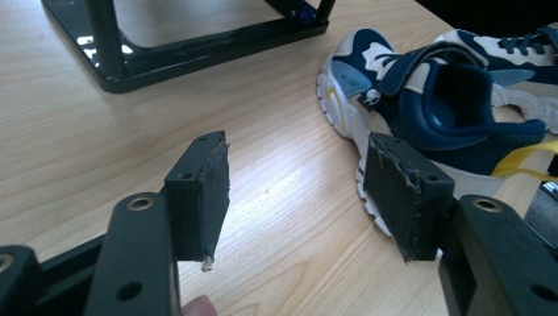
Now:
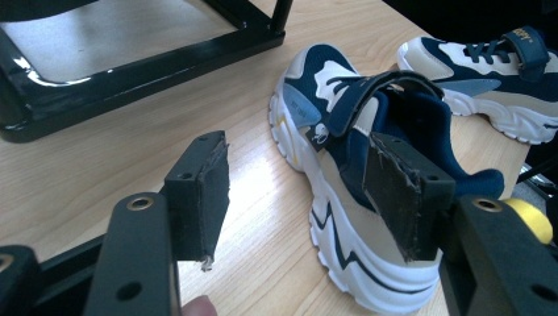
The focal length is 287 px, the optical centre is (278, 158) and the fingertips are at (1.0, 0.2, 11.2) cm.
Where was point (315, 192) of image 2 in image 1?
[362, 152]
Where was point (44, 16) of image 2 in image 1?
out of view
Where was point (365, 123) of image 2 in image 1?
[417, 82]
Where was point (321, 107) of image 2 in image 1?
[371, 77]
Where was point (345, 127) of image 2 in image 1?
[398, 87]
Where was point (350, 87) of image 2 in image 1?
[398, 59]
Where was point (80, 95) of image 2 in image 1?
[162, 59]
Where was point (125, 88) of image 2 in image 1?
[195, 57]
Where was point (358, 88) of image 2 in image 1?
[409, 57]
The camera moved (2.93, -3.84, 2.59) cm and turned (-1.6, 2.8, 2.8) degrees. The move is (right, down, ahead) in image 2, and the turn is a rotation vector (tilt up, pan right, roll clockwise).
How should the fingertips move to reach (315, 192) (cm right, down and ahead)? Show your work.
In image 1: (362, 152)
Lens distortion: small
With the camera's turn undone = (362, 152) rotated by (1.6, -2.8, -2.8) degrees = (346, 140)
Shift in y = 140 − 192 = -52 px
Pixels from centre = 140 − 158 = -18 px
Depth = (focal length × move down − pixels from centre × move ahead) / shift = (287 × (-3.84) − (-18) × 2.59) / (-52) = (-1102.08 − (-46.62)) / (-52) = -1055.46 / (-52) = 20.3 cm
Right of the camera = (x − centre x) × depth / focal length = (315 − 278) × 20.3 / 287 = 2.6 cm
Down from the camera = (y − centre y) × depth / focal length = (192 − 158) × 20.3 / 287 = 2.4 cm
Offset = (right, down, depth) − fingertips = (2.6, 2.4, 20.3) − (1.0, 0.2, 11.2) = (1.6, 2.2, 9.1) cm
Would the fingertips close on that exact spot? no
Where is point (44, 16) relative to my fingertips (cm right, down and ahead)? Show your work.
In image 1: out of view, so can't triangulate
Depth by eye ≈ 13.0 cm
Right of the camera ≈ -10.8 cm
Down from the camera ≈ -6.5 cm
Offset = (right, down, depth) − fingertips = (-10.8, -6.5, 13.0) − (1.0, 0.2, 11.2) = (-11.8, -6.7, 1.8) cm
Would the fingertips close on that exact spot? no
